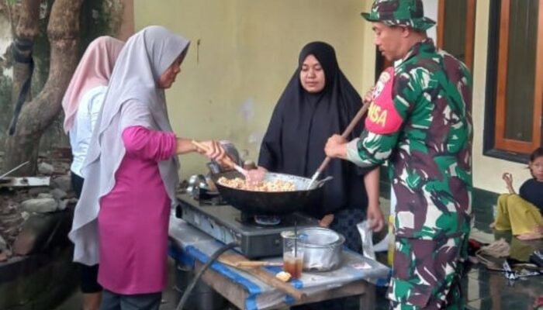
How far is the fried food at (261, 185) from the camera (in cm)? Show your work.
Endpoints: (217, 183), (295, 186)
True span: about 30.8 cm
Span in pixels = sqrt((295 - 217)^2 + (186 - 183)^2) = 78 px
Focal length: about 650 px
Depth = focal length * true span / span in pixels = 650 * 30.8 / 78 = 256.7 cm
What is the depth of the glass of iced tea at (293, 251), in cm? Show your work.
Endpoints: (291, 230), (294, 278)
True span: about 16.6 cm
Span in pixels = sqrt((294 - 291)^2 + (278 - 230)^2) = 48 px
Depth = focal length * true span / span in pixels = 650 * 16.6 / 48 = 224.8 cm
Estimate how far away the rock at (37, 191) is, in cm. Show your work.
Endpoints: (27, 192), (50, 189)
True span: about 14.3 cm
Span in pixels = sqrt((50 - 27)^2 + (192 - 189)^2) = 23 px
Depth = focal length * true span / span in pixels = 650 * 14.3 / 23 = 404.1 cm
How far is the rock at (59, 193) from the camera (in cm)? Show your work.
Endpoints: (50, 190), (66, 197)
True span: about 11.3 cm
Span in pixels = sqrt((66 - 50)^2 + (197 - 190)^2) = 17 px
Depth = focal length * true span / span in pixels = 650 * 11.3 / 17 = 432.1 cm
